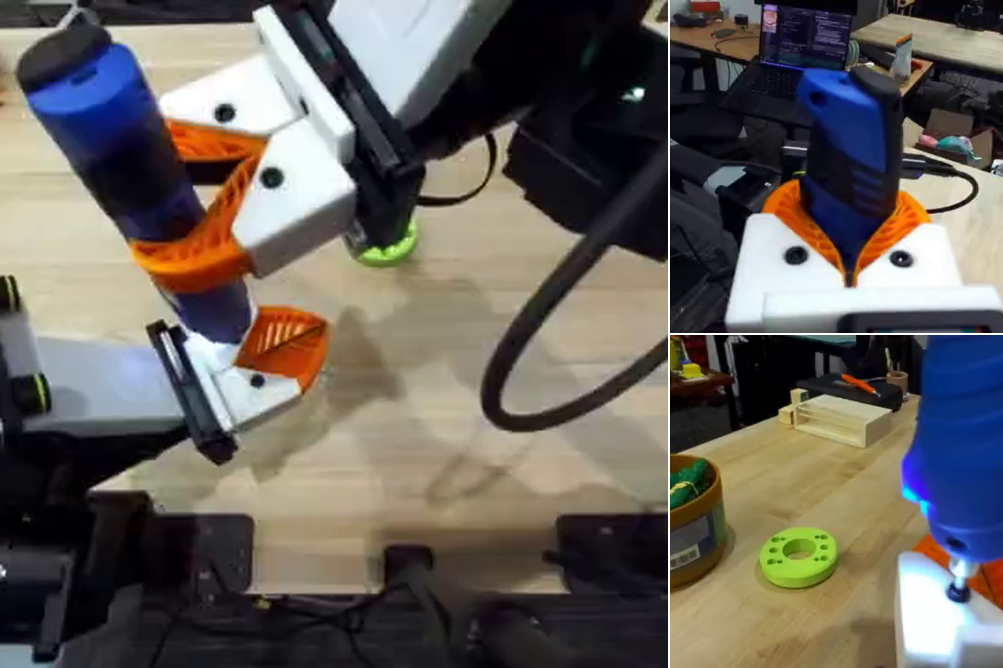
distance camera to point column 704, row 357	360.8 centimetres
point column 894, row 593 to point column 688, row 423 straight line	325.4 centimetres
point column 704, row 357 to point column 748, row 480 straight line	354.1 centimetres
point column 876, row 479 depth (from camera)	57.0 centimetres
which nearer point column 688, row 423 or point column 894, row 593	point column 894, row 593
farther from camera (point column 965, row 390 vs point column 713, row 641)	point column 713, row 641
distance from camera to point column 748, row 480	57.4 centimetres
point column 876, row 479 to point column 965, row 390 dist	48.3 centimetres
